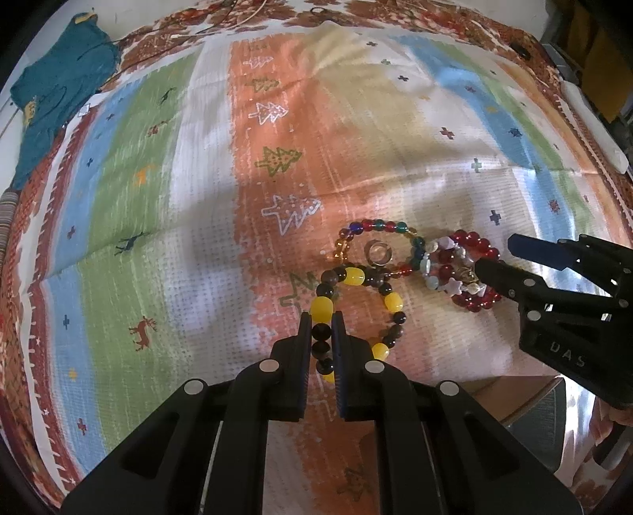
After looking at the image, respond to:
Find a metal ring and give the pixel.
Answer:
(377, 253)

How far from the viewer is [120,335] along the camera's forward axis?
0.144 metres

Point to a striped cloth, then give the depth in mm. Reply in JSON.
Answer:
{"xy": [158, 222], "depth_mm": 174}

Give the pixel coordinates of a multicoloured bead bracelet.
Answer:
(379, 226)

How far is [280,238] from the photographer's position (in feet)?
0.568

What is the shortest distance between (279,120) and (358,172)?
0.339 ft

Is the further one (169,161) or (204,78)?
(204,78)

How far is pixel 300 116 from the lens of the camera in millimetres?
219

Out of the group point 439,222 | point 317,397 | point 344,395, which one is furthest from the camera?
point 439,222

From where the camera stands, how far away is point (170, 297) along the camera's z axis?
152mm

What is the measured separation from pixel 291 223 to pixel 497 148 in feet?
0.885

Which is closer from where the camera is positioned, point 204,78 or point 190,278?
point 190,278

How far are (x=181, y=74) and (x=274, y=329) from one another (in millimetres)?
402

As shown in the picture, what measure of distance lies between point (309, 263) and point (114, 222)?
0.657 ft

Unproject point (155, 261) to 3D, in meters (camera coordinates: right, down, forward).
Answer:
(-0.126, 0.000, 0.155)

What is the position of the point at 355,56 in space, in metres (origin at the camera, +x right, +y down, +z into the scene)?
(0.052, -0.306, 0.265)

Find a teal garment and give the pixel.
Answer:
(55, 91)

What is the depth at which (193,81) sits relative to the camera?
0.241 m

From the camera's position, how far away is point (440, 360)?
0.511ft

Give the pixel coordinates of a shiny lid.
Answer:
(538, 412)

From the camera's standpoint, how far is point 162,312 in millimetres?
150

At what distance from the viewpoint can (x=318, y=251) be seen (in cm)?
17.7
